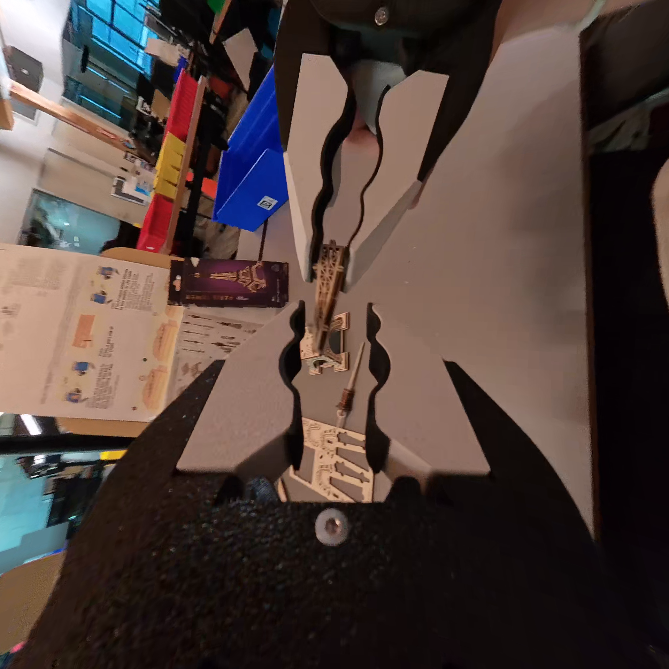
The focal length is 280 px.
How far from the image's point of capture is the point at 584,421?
7.62 inches

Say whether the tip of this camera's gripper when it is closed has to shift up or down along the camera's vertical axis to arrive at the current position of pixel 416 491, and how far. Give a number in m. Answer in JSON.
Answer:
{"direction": "down", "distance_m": 0.047}

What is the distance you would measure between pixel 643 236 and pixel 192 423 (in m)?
0.332

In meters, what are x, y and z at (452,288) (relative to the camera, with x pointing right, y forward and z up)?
(0.120, 0.287, 0.047)

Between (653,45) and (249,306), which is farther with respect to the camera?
(249,306)

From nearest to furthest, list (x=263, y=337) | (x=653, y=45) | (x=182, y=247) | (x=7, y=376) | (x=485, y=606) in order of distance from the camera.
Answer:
(x=485, y=606) → (x=263, y=337) → (x=653, y=45) → (x=7, y=376) → (x=182, y=247)

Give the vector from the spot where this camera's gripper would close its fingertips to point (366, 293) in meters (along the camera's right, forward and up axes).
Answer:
(0.044, 0.227, 0.040)

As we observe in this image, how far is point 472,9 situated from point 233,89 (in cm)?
582.2

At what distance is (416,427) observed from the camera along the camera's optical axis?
2.85 inches

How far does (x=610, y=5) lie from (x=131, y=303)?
659mm

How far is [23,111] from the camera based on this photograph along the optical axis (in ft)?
16.105

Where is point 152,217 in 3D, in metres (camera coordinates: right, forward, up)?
(-1.066, 1.644, 0.687)

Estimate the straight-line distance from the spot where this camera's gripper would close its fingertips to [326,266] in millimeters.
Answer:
23

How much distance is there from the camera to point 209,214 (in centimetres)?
386.0

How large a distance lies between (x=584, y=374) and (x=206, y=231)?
4607mm

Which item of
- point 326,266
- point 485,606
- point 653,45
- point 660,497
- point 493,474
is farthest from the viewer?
point 653,45

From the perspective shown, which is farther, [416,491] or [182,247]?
[182,247]

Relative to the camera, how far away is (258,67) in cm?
265.9

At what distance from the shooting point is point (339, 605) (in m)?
0.041

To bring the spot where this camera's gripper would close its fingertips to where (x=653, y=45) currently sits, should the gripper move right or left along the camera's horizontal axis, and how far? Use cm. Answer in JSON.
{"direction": "right", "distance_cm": 25.9}

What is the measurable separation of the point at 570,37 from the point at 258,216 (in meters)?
0.579

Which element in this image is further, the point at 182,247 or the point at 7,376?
the point at 182,247

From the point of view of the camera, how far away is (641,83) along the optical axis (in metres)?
0.230

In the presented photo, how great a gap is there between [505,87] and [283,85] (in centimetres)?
28.1

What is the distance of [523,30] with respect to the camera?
0.542 feet

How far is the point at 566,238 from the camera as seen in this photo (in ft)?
0.728

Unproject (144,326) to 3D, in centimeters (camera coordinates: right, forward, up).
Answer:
(-35.2, 52.0, 1.5)
